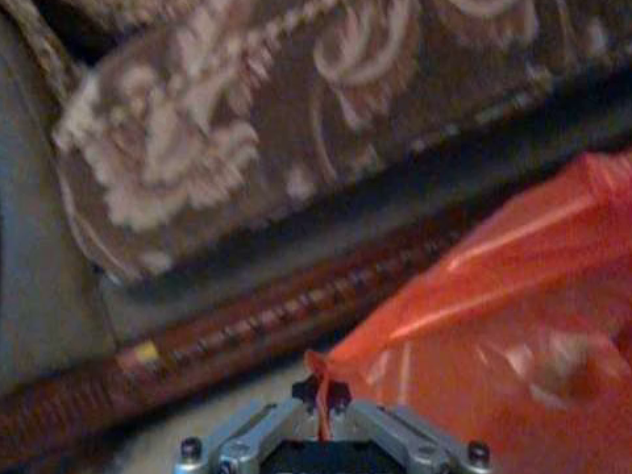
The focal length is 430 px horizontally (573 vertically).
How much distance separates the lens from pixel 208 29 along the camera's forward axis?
51.2 cm

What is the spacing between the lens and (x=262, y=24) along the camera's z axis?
19.97 inches

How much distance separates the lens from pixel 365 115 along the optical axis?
0.527 metres

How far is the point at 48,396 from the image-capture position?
61.6cm

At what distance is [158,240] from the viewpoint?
51.6 cm

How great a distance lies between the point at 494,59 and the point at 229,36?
322 mm

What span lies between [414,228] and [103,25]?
1.623 ft

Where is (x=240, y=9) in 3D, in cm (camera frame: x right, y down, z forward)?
(-9.1, -20.5, 51.8)

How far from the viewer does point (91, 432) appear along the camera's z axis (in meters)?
0.640

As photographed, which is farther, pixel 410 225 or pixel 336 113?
pixel 410 225

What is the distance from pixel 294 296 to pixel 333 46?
0.284m

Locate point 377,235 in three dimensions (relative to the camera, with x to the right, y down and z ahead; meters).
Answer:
(0.095, -0.002, 0.671)

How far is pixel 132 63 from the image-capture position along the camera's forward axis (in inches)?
19.99

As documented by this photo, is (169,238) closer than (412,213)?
Yes

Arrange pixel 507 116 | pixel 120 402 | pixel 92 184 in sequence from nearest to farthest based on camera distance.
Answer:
1. pixel 92 184
2. pixel 507 116
3. pixel 120 402

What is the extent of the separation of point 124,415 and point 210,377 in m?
0.139

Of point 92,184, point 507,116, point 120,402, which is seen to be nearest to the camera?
point 92,184

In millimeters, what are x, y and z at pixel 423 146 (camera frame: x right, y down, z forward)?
(136, -86, 553)

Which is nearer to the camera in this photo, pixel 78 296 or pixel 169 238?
pixel 169 238

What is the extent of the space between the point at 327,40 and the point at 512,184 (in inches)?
14.28

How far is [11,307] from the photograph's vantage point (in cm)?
57.6

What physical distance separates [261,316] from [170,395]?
0.561 feet

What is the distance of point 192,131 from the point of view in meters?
0.500
